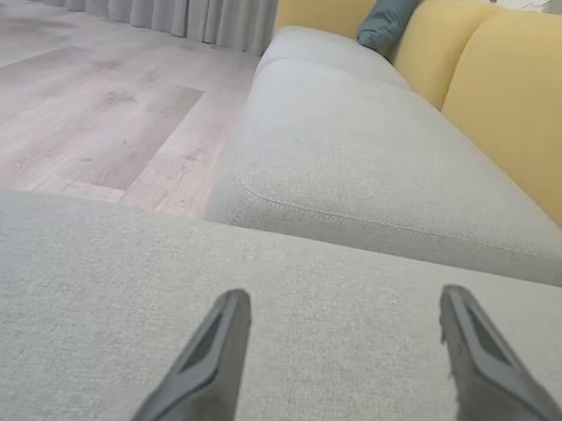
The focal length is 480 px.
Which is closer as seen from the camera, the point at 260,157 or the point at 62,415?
the point at 62,415

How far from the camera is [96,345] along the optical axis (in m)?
0.283

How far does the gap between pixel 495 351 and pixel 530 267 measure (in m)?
0.653

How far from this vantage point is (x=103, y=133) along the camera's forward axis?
1.667 metres

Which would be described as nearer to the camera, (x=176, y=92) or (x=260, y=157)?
(x=260, y=157)

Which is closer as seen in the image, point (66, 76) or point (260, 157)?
point (260, 157)

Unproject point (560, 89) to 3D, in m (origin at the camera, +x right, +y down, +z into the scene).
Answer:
(0.565, -0.250, 0.936)

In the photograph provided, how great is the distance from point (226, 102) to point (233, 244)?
198.9cm

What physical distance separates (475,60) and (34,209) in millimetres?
1340

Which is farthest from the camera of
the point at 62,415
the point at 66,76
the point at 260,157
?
the point at 66,76

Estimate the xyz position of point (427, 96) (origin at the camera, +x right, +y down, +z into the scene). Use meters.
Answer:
(0.534, -0.414, 1.749)

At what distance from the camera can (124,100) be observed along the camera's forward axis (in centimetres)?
203.8

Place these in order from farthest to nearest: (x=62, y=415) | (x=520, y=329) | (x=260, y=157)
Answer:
(x=260, y=157) → (x=520, y=329) → (x=62, y=415)

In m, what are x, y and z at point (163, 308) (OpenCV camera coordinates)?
(-0.076, 0.065, 0.321)

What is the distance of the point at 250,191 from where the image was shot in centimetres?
65.1

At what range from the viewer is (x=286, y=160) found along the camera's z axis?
2.335 feet

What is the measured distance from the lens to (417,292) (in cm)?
39.6

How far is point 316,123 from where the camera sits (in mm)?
887

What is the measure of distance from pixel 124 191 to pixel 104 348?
1.089m

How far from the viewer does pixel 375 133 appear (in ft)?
2.918

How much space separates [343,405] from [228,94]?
7.671ft

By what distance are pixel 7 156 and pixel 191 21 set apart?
262.2 cm

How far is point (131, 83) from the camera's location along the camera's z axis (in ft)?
7.560
